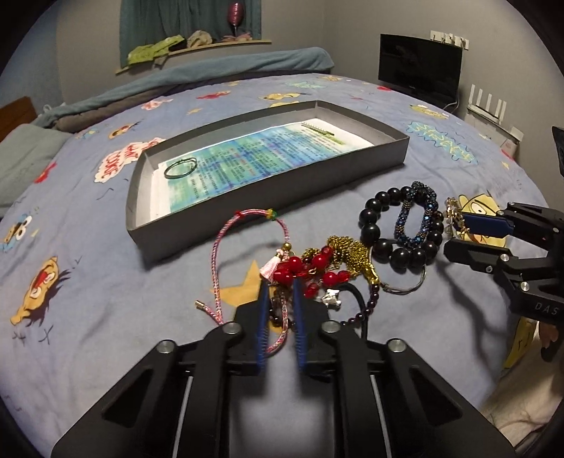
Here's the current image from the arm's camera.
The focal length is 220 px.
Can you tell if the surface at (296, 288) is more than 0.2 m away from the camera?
no
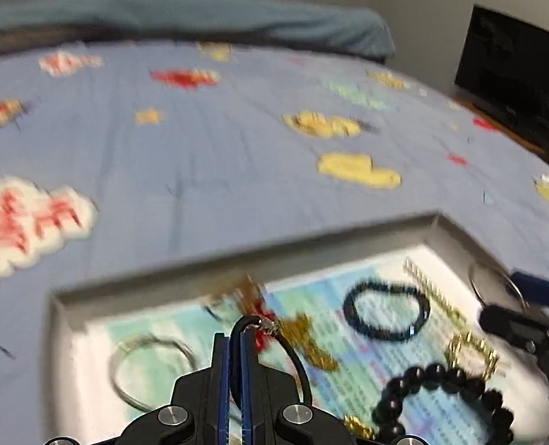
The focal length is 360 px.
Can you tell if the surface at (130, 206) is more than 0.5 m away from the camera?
no
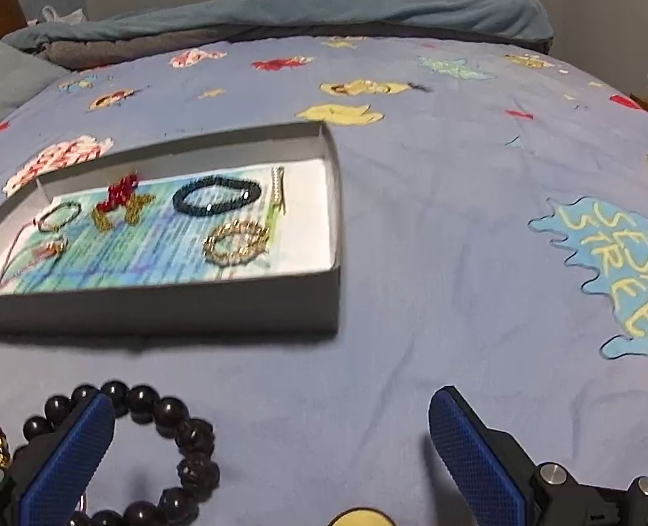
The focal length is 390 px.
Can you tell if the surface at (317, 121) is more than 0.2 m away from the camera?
yes
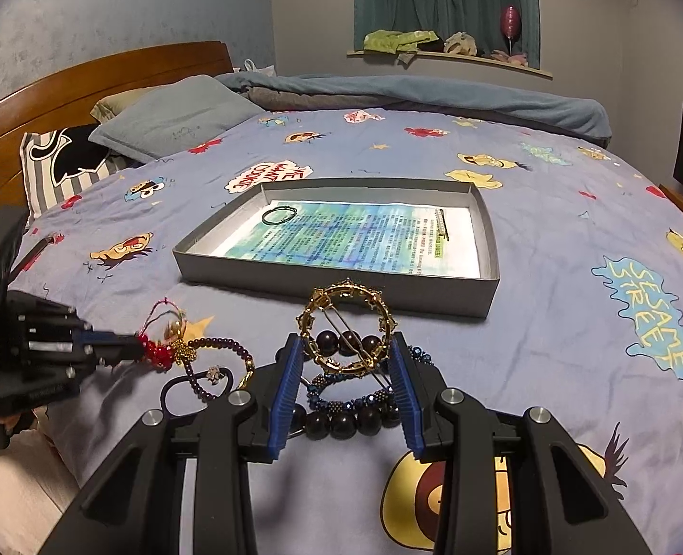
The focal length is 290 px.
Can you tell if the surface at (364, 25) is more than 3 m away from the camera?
no
